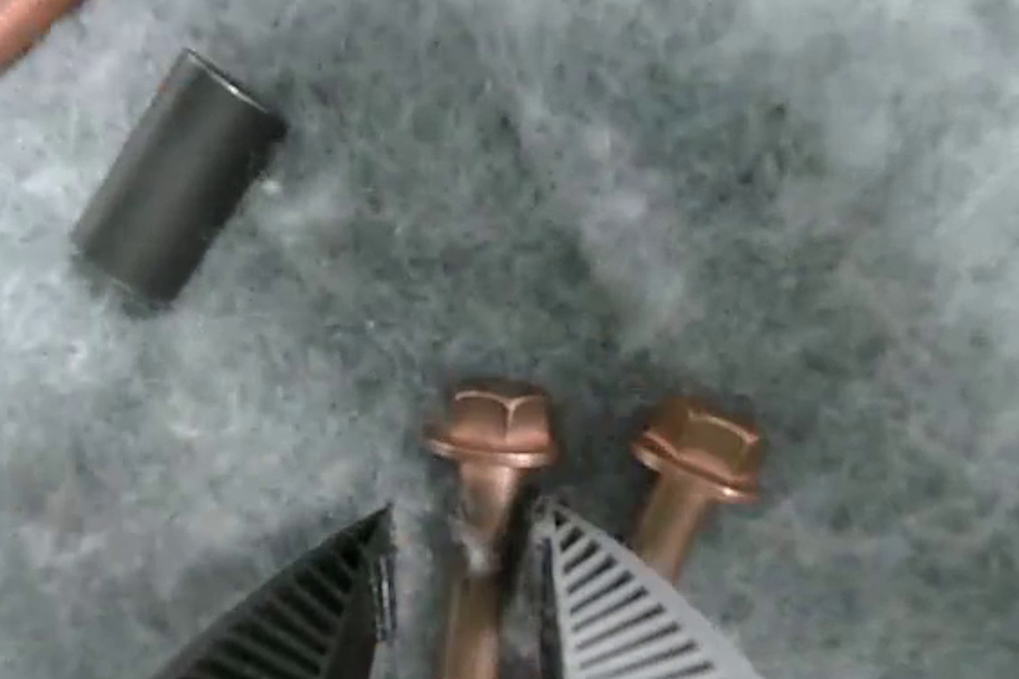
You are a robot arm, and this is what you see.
Operator: Give me the width of the loose black sleeve, please. [centimetres]
Robot: 1.9 cm.
Operator: Tell me the distance between the camera and the loose black sleeve. [centimetres]
Robot: 11.8 cm.
Operator: Please estimate the real-world length of the loose black sleeve, taking its longest visible dimension. [centimetres]
Robot: 3.4 cm.
Operator: Depth of the copper bolt from the viewer, in centimetres?
Robot: 12.2 cm.
Operator: Estimate the distance that separates the copper bolt near (x=476, y=654) and the loose black sleeve near (x=179, y=174). [centimetres]
Robot: 8.3 cm.
